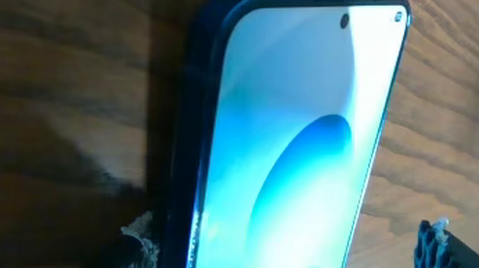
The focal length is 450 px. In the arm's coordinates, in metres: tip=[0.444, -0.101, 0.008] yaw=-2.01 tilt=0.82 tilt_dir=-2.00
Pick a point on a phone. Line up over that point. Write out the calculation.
Phone: at (292, 54)
Where the gripper would land: (250, 226)
Offset right in the picture ≈ 0.013 m
Offset up in the picture ≈ 0.039 m
Picture right, in the arm's axes = (cos(yaw), sin(yaw)) = (cos(-2.01), sin(-2.01)) = (-0.425, -0.905)
Picture up, in the arm's axes = (-sin(yaw), cos(yaw)) = (0.905, -0.425)
Move = offset right × picture right + offset up × picture up = 0.013 × (-0.425, -0.905) + 0.039 × (0.905, -0.425) = (0.030, -0.028) m
New position = tip + move = (0.444, -0.101) + (0.030, -0.028) = (0.474, -0.129) m
Length of the move = √(0.030² + (-0.028)²) = 0.041 m
Lined up before the move (within 0.02 m)? 0.041 ≥ 0.02, so no
